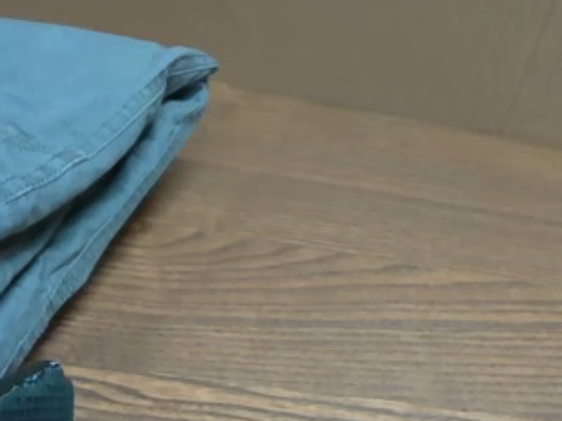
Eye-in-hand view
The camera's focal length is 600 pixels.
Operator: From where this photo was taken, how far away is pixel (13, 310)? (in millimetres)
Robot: It's about 271 millimetres away.
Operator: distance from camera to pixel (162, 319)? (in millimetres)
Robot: About 335 millimetres.
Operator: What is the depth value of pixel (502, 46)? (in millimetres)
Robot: Depth: 558 millimetres.
